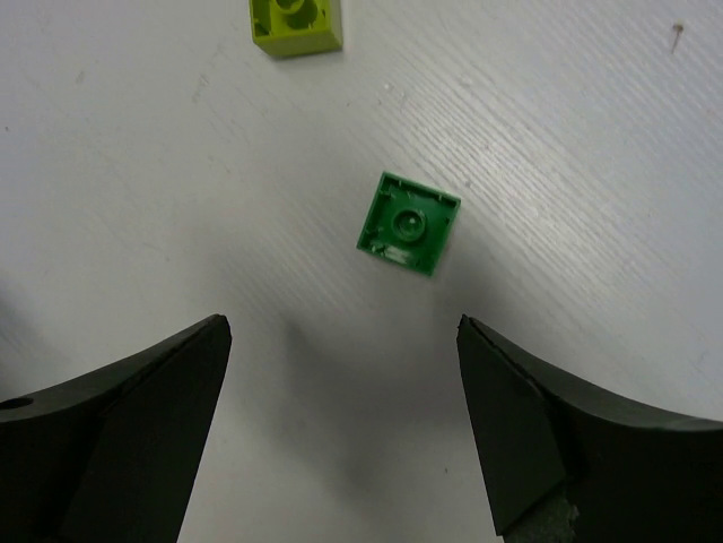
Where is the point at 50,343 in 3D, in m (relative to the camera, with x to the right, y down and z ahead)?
(-0.169, 0.035, 0.237)

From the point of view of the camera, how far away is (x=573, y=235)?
17.8 centimetres

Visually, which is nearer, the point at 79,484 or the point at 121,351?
the point at 79,484

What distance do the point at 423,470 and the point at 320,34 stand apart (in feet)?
0.627

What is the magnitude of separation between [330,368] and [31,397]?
0.443 feet

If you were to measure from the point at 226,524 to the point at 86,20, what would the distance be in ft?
0.850

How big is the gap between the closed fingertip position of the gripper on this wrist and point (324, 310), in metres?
0.055

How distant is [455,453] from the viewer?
19.9 cm

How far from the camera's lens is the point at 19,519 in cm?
6.3

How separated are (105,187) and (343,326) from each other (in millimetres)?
138

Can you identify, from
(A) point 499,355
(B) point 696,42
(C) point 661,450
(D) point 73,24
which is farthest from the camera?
(D) point 73,24

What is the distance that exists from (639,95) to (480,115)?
0.059m

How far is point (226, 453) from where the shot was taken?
8.81 inches

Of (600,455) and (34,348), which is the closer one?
(600,455)

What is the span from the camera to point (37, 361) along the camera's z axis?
24.1cm

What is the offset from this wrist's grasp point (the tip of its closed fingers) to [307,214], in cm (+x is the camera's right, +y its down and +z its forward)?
(-1.8, -4.5, 5.0)

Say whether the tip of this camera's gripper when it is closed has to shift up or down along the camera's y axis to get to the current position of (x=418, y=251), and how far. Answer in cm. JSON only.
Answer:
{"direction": "up", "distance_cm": 2.7}

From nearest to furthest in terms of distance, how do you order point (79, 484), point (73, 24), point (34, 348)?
point (79, 484) → point (73, 24) → point (34, 348)

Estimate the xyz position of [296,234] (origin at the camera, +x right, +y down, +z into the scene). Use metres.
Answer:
(-0.030, -0.020, 0.201)

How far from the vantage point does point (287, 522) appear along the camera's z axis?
22.2 cm

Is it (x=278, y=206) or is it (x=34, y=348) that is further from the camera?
(x=34, y=348)

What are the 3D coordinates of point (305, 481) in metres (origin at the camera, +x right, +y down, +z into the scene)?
(-0.028, 0.100, 0.217)

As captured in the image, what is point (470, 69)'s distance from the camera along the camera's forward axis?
17.7cm

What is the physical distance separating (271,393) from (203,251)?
0.248 feet

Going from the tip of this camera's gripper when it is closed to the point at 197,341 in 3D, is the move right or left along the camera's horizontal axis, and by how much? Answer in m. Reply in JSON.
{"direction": "left", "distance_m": 0.039}

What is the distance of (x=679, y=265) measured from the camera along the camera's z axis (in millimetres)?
171

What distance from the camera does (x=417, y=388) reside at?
19.9cm
